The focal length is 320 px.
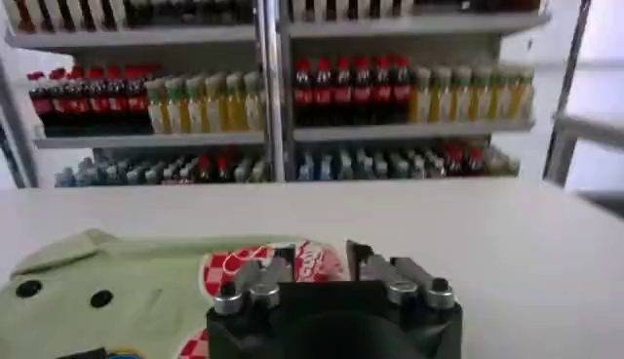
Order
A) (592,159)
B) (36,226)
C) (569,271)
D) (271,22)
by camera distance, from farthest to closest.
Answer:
(592,159)
(271,22)
(36,226)
(569,271)

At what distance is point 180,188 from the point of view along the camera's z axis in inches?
20.02

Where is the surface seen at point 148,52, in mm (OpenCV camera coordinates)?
(-731, -582, 1397)

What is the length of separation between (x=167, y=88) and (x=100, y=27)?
299mm

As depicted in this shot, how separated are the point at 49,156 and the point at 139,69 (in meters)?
1.189

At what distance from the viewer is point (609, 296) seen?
26.3 cm

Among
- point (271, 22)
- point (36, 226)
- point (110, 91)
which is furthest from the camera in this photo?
point (110, 91)

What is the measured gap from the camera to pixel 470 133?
3.935 ft

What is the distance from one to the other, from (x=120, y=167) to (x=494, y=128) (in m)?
1.483

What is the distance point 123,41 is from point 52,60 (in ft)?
2.779

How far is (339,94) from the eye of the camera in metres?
1.182

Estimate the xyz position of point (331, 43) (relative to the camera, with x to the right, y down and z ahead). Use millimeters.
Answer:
(68, -607, 1376)

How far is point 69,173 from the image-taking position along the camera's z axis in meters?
1.314

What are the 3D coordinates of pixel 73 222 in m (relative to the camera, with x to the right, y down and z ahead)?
(-0.311, 0.048, 0.410)

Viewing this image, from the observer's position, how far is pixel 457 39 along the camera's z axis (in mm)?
1412

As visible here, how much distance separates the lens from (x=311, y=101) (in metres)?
1.191

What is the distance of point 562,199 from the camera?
0.435 meters

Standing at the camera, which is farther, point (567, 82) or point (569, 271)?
point (567, 82)

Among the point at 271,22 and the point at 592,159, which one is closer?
the point at 271,22

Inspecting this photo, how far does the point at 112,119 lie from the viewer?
4.010 feet

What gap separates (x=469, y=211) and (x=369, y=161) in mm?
850

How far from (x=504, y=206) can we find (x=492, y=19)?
0.961m
